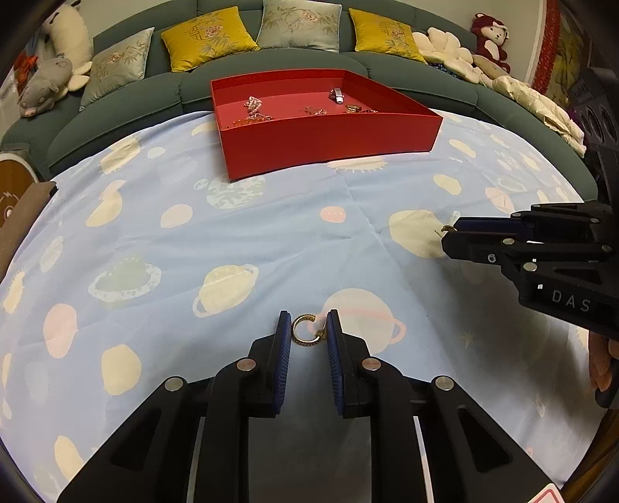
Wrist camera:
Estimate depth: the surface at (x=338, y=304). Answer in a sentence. It's about 0.135 m away.
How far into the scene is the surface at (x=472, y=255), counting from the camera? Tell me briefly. 0.118 m, roughly.
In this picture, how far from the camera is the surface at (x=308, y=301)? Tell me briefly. 0.135 m, roughly.
